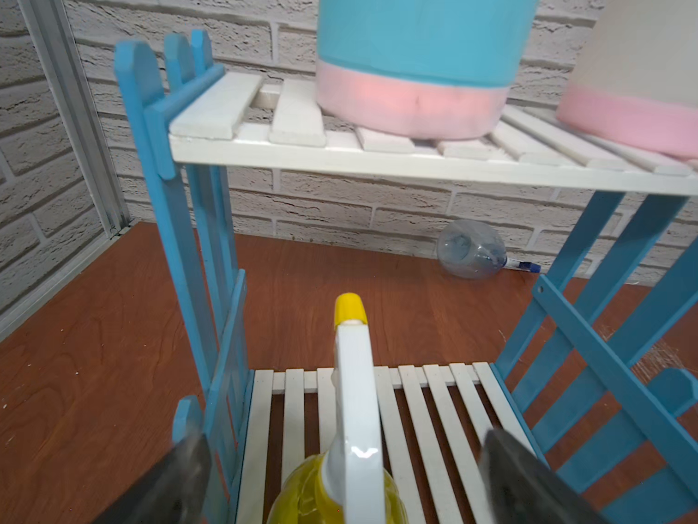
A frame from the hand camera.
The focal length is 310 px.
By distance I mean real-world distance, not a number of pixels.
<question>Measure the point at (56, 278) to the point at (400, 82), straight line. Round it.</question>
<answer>61 centimeters or so.</answer>
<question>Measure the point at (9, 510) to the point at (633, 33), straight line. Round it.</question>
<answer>49 centimeters or so.</answer>
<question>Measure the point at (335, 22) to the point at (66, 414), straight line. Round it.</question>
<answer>39 centimeters or so.</answer>
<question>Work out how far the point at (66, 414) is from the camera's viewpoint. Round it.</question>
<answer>Close to 30 centimeters.</answer>
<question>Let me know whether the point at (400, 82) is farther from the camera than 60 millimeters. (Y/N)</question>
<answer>Y</answer>
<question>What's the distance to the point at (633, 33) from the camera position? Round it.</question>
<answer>It's about 14 centimeters away.</answer>
